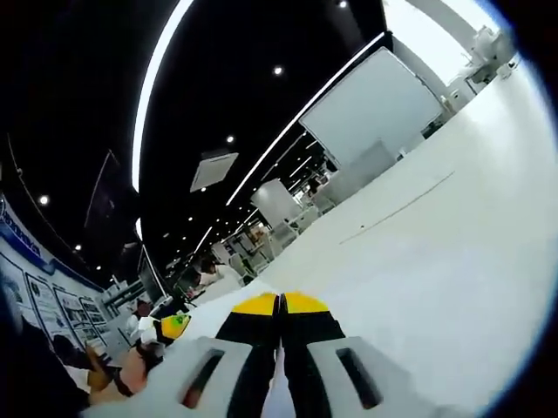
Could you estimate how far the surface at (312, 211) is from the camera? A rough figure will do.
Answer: Maybe 148 inches.
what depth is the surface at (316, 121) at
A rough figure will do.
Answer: I'd say 45 inches.
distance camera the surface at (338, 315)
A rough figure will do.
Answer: About 7 inches from the camera.
